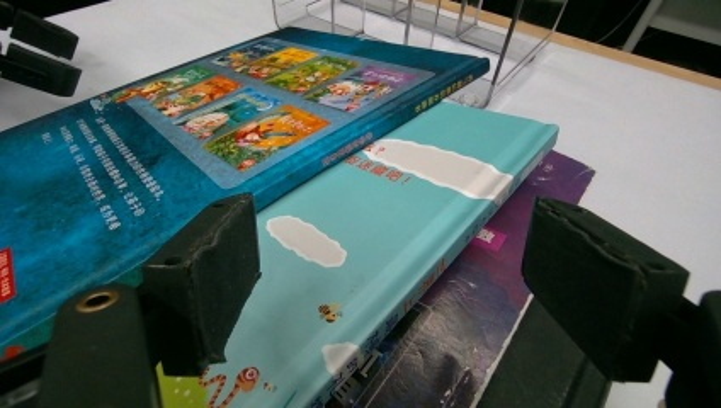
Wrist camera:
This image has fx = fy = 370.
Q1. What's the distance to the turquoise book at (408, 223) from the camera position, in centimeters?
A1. 12.9 centimeters

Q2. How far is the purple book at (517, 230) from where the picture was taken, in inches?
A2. 6.2 inches

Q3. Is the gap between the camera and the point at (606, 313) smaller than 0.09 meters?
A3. yes

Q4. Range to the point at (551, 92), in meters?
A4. 0.316 meters

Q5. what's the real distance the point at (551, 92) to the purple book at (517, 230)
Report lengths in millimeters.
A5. 215 millimeters

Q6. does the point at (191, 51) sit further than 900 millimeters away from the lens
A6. no

